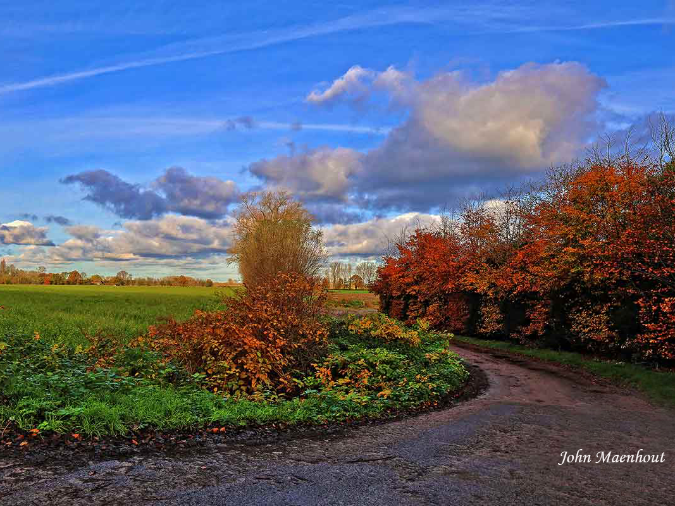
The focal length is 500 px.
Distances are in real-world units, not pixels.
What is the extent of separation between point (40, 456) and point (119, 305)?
76.5 feet

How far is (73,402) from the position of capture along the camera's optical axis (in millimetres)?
7630

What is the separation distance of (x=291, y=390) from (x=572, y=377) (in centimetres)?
867

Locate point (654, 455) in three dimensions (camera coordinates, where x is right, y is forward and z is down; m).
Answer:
(4.58, 7.11, 2.93)

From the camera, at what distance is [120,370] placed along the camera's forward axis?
1028cm

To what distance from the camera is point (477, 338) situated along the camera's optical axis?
26059mm

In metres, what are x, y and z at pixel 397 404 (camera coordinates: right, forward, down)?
(1.18, 9.72, 2.98)

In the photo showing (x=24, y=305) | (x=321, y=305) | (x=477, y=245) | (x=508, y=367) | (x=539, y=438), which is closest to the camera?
(x=539, y=438)

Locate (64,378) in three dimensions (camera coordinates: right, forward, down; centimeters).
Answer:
(-482, 882, 222)

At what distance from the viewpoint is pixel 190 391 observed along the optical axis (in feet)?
31.1

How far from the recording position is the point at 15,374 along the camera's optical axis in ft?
28.0

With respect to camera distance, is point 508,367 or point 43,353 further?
point 508,367

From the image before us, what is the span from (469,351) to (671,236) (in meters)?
9.33

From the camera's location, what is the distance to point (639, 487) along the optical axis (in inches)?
230

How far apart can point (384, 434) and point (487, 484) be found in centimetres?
236

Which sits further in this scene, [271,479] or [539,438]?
[539,438]

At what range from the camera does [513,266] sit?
73.5 ft

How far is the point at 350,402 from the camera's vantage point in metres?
9.15

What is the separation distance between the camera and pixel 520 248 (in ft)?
82.0

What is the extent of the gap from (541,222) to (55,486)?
20381 mm

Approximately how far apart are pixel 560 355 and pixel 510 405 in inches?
364

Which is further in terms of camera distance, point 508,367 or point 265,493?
point 508,367

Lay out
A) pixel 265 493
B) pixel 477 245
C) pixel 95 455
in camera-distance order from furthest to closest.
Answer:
pixel 477 245
pixel 95 455
pixel 265 493
